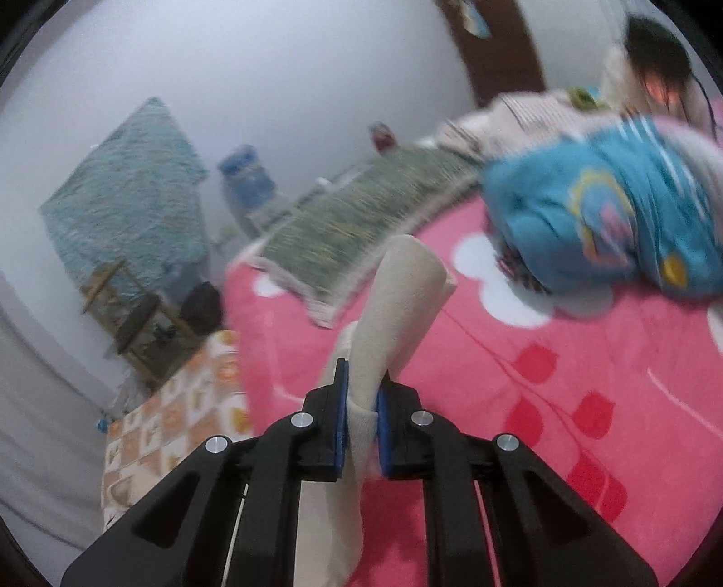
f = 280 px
Of the pair pixel (x=424, y=253) and pixel (x=524, y=386), the one farther out is pixel (x=524, y=386).
The vector from pixel (x=268, y=206) to the pink blanket at (x=520, y=406) has a length of 170 centimetres.
The 3D distance between pixel (x=524, y=386) and pixel (x=424, y=253) comes to 21 centimetres.
The range from the camera to pixel (x=268, y=206) is 161 centimetres.
Looking through the camera, pixel (x=439, y=355) is about 29 centimetres away.
Going straight from pixel (x=564, y=472) to pixel (x=505, y=92) covers 261 centimetres.
